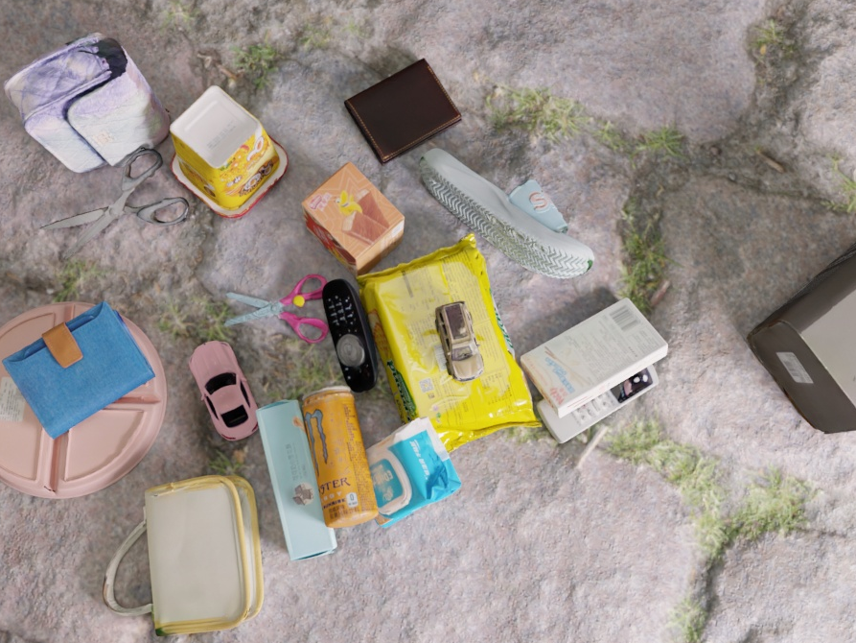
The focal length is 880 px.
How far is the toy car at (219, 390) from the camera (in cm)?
102.0
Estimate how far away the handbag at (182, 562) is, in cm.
97.7
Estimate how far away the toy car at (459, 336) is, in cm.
98.4
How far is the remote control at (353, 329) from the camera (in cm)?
103.9
